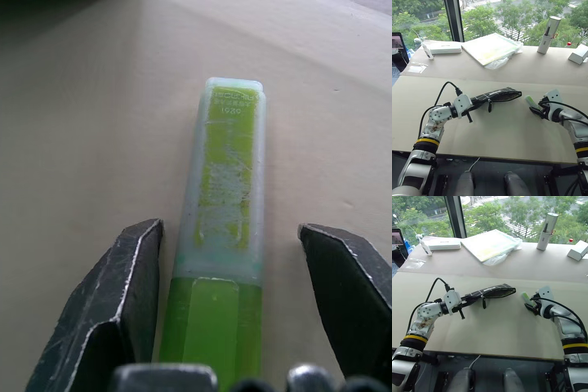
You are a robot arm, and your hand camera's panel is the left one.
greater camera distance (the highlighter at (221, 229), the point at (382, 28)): The point at (382, 28)
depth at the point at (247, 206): 9.5 cm
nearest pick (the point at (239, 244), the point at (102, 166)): The point at (239, 244)
